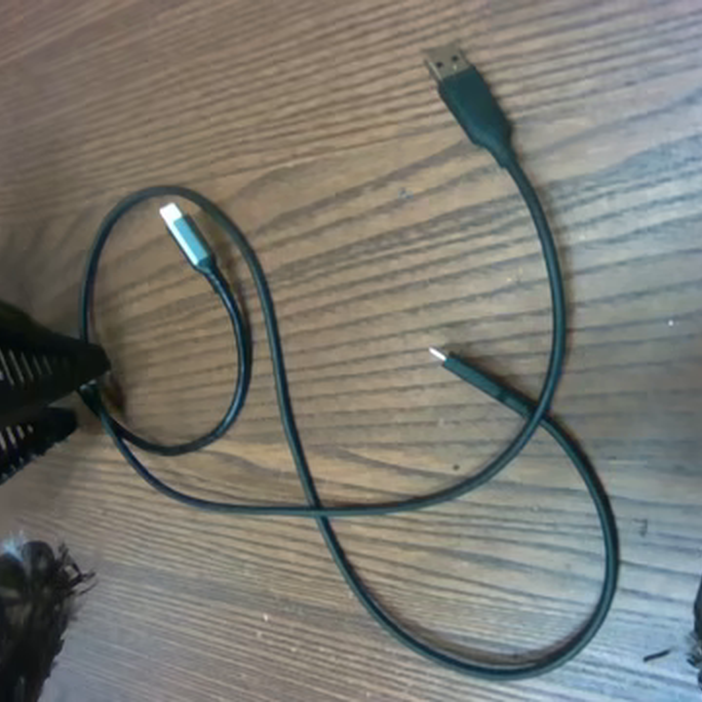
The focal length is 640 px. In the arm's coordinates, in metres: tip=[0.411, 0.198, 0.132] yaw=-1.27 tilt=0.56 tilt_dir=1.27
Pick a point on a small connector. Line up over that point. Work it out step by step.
Small connector: pixel (184, 231)
Spot straight below the gripper: (581, 407)
Error right in the picture: about -0.178 m
Error up in the picture: about 0.063 m
Picture right, in the arm's axes = (cos(yaw), sin(yaw)) = (cos(-1.27), sin(-1.27)) = (0.296, -0.955)
Picture up, in the arm's axes = (-sin(yaw), cos(yaw)) = (0.955, 0.296)
Move = error right * picture right + error up * picture up = -0.178 * (0.296, -0.955) + 0.063 * (0.955, 0.296) = (0.007, 0.189) m
Target = tip + move = (0.411, 0.198) + (0.007, 0.189) = (0.418, 0.387) m
Length of the move = sqrt(0.007^2 + 0.189^2) = 0.189 m
Lined up before the move (within 0.02 m)? 0.189 >= 0.02, so no
